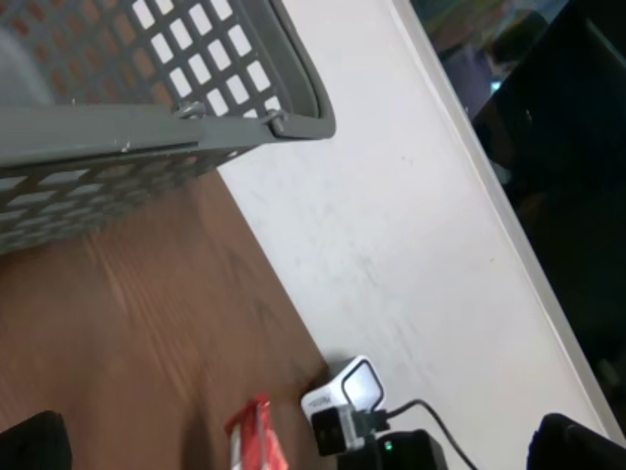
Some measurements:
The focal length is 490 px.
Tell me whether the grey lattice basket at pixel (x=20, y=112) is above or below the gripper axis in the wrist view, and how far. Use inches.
2.1 up
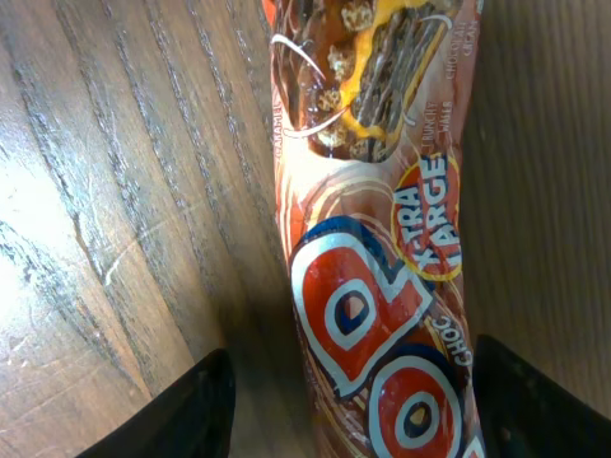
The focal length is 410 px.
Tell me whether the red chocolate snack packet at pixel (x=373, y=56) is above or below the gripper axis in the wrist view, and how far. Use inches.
2.7 up
